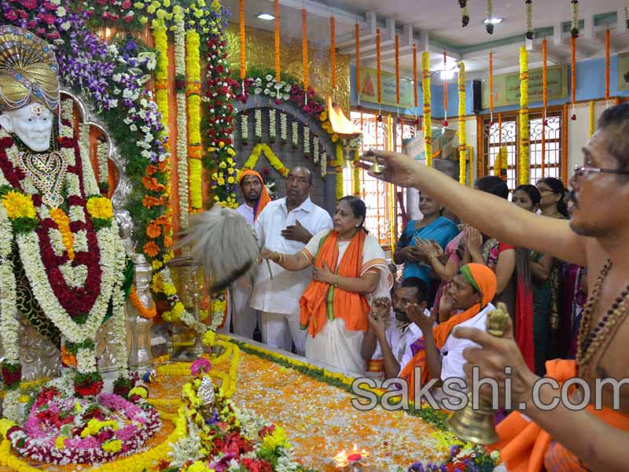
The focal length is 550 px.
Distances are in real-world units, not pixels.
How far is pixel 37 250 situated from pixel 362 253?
2.19 meters

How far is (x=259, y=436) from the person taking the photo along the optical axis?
2.63 metres

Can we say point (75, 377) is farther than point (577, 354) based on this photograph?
Yes

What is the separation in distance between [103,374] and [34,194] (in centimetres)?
142

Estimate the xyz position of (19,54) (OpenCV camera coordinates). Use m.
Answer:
(-1.94, -1.19, 3.55)

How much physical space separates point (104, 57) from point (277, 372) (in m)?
2.77

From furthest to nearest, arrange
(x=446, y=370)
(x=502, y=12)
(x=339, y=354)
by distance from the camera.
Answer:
(x=502, y=12), (x=339, y=354), (x=446, y=370)

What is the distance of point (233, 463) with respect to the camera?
7.52ft

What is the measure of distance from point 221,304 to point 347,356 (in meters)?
1.51

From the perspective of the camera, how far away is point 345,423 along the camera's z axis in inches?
126

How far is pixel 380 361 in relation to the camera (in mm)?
3905

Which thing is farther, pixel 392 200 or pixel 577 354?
pixel 392 200

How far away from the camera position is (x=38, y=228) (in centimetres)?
337

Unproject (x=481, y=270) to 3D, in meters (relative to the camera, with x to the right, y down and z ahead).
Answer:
(0.89, 0.18, 2.96)

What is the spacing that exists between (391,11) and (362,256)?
619 centimetres

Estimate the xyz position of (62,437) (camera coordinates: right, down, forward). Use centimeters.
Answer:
(-136, 109, 292)

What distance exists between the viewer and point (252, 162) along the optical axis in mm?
8304

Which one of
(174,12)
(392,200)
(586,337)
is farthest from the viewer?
(392,200)

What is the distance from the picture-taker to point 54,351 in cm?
396

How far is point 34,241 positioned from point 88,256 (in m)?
0.33

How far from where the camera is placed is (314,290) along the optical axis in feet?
13.7

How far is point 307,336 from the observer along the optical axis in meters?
4.24
